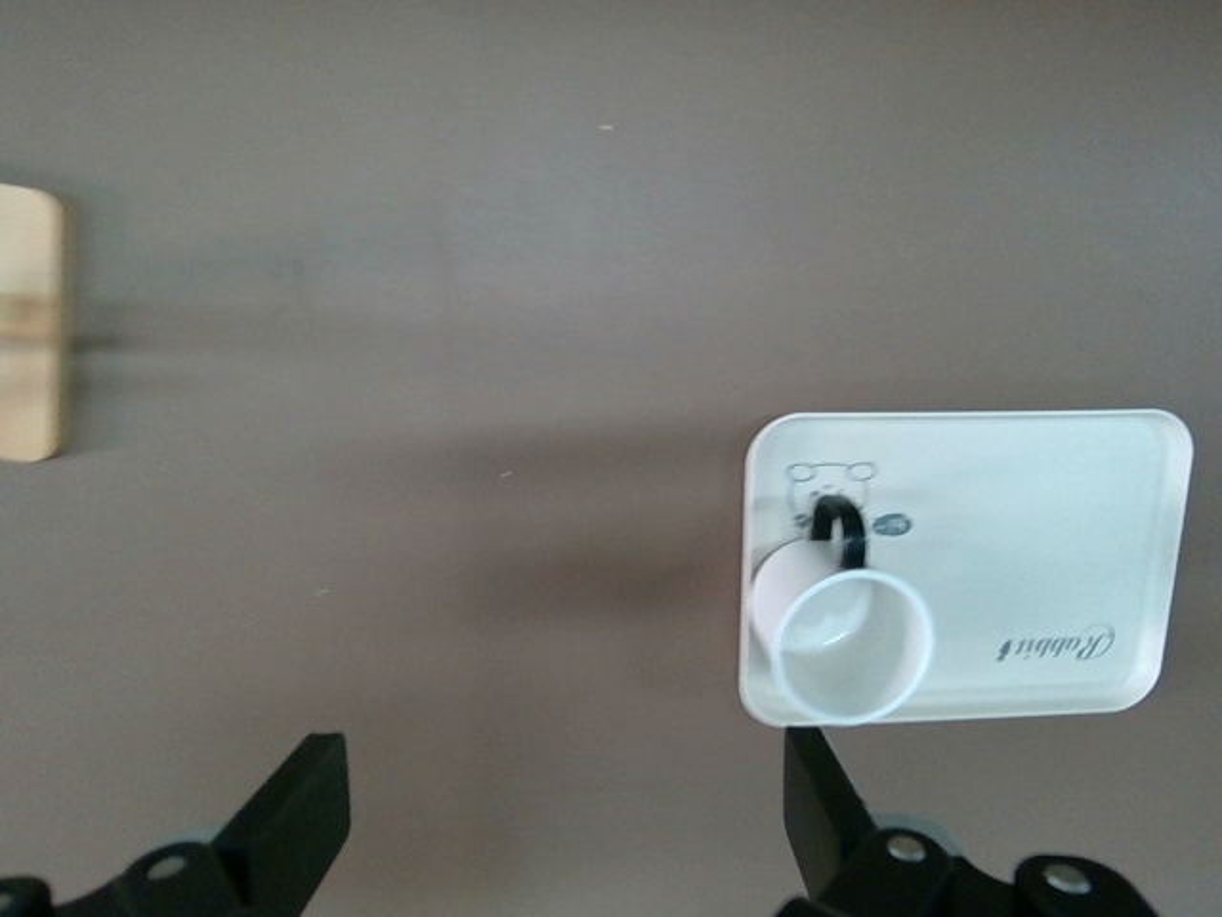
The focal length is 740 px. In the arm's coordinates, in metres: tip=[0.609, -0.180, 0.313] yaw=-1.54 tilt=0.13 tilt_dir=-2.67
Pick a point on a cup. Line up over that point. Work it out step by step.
Cup: pixel (848, 644)
Spot straight below the gripper: (571, 462)
Gap right in the picture ≈ 0.185 m
Gap up in the picture ≈ -0.133 m
Picture right, in the arm's axes = (cos(yaw), sin(yaw)) = (cos(-1.54), sin(-1.54)) = (0.031, -1.000)
Picture up, in the arm's axes = (-sin(yaw), cos(yaw)) = (1.000, 0.031)
Move = gap right × picture right + gap up × picture up = 0.185 × (0.031, -1.000) + (-0.133) × (1.000, 0.031) = (-0.127, -0.189) m
Target = tip + move = (0.609, -0.180) + (-0.127, -0.189) = (0.482, -0.369) m
Length of the move = √((-0.127)² + (-0.189)²) = 0.228 m
Already lined up (within 0.02 m)? 0.228 ≥ 0.02, so no
